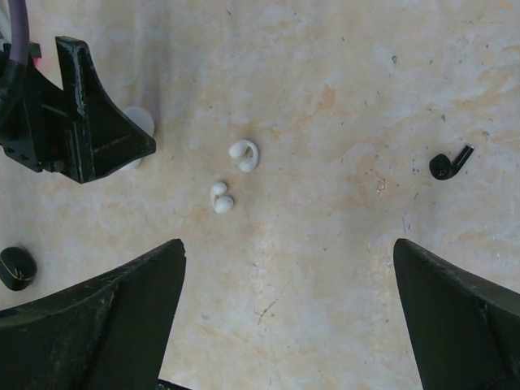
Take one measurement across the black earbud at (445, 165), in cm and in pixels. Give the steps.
Actual span ≈ 2.6 cm
Edges: (431, 171), (468, 158)
Apparent span = sqrt((468 - 431)^2 + (171 - 158)^2) = 39 px
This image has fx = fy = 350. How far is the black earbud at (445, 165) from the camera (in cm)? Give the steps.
Distance from the camera = focal length * actual span / apparent span = 350 * 2.6 / 39 = 23.3 cm
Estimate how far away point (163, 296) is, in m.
0.12
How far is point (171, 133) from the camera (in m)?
0.34
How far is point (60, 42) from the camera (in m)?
0.23
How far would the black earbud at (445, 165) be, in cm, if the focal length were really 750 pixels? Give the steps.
Distance from the camera = focal length * actual span / apparent span = 750 * 2.6 / 39 = 50.0 cm
